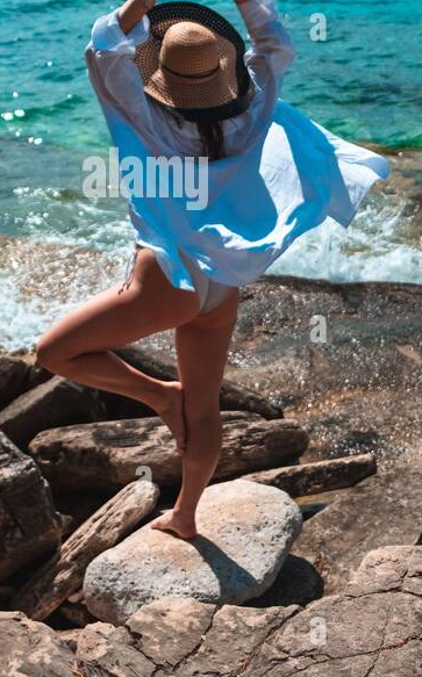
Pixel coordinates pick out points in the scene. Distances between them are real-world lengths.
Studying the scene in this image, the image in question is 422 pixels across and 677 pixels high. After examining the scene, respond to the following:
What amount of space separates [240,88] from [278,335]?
4519 millimetres

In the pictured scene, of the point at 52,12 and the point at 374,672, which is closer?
the point at 374,672

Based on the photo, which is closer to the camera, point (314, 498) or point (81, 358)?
point (81, 358)

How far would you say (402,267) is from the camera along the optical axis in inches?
384

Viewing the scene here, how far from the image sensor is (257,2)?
14.0ft

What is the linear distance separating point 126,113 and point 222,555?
6.28 ft

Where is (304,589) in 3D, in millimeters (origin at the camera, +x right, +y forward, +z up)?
(410, 4961, -1113)

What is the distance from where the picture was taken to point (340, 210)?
14.8 ft

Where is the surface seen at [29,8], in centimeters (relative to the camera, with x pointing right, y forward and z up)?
(-449, 2576, 819)

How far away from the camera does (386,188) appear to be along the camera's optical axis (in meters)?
11.8

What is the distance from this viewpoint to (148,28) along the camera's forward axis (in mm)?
4191

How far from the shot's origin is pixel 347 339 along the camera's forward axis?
841 cm

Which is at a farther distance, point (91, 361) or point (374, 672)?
point (91, 361)

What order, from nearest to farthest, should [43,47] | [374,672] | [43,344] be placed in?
[374,672] → [43,344] → [43,47]

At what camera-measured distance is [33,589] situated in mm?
5042

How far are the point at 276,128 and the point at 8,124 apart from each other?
1153 cm

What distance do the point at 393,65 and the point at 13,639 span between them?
53.2 ft

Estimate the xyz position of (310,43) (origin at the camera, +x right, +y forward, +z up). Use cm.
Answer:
(194, 2043, 571)

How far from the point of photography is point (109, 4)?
25.0 metres

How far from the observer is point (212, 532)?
478 centimetres

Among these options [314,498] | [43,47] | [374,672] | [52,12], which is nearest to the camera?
[374,672]

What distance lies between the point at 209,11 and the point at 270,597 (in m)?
2.56

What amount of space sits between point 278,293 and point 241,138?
5073 mm
